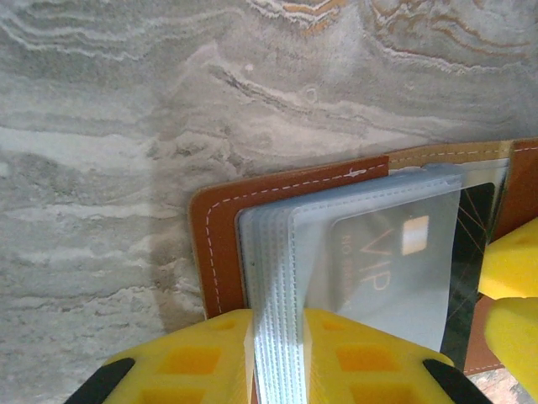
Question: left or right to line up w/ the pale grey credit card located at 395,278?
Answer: right

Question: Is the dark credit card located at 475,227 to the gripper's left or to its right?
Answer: right

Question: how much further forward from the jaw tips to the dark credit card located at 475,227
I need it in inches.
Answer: 0.8

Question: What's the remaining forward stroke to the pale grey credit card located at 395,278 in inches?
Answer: 0.3

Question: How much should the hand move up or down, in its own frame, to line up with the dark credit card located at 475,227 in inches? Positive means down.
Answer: -0.8

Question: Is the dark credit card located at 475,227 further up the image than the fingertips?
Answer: yes

